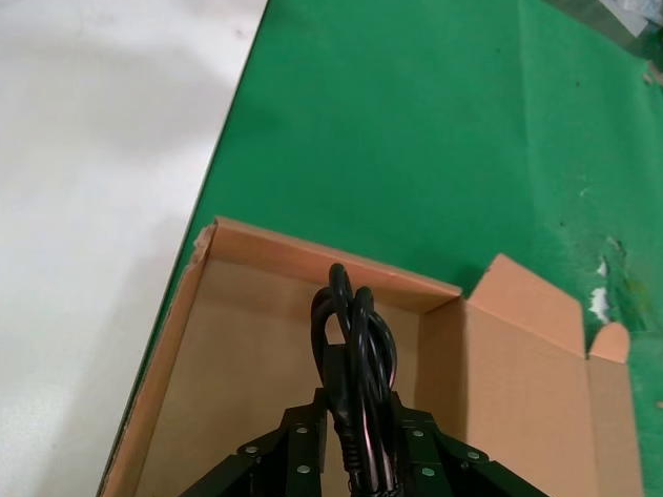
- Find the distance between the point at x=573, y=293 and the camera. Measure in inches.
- 15.5 inches
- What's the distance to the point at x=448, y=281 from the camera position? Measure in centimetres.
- 34.8 centimetres
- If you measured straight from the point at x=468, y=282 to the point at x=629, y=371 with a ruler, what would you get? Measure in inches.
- 7.4 inches
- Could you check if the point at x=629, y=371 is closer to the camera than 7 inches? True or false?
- false
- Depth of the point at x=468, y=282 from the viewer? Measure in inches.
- 14.0 inches
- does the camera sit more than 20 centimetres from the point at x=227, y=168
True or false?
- true
